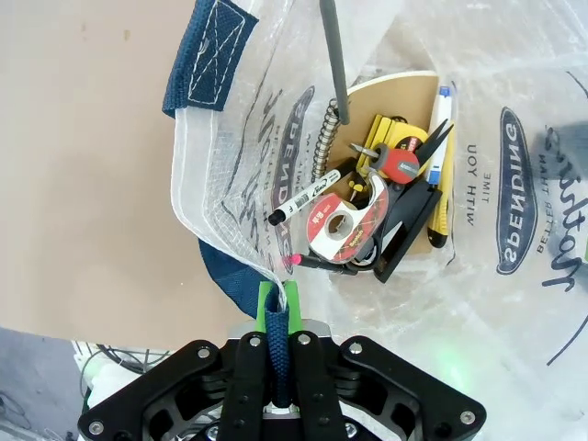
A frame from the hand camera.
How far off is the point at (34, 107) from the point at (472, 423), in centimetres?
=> 45.0
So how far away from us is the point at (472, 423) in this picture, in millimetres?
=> 68
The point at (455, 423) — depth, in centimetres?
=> 6.9
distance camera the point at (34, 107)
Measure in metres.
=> 0.290
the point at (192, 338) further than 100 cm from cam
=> no
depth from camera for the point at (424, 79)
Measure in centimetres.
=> 31.9
